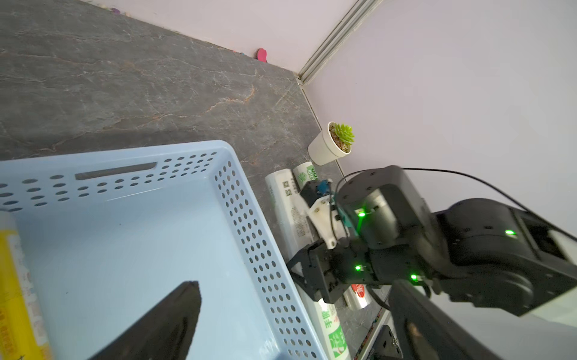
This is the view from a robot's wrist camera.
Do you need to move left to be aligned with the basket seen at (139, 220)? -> yes
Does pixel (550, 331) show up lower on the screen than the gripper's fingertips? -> yes
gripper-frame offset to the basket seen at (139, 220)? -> left: 0.190 m, down: 0.073 m, forward: 0.142 m
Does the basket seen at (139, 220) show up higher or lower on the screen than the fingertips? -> higher
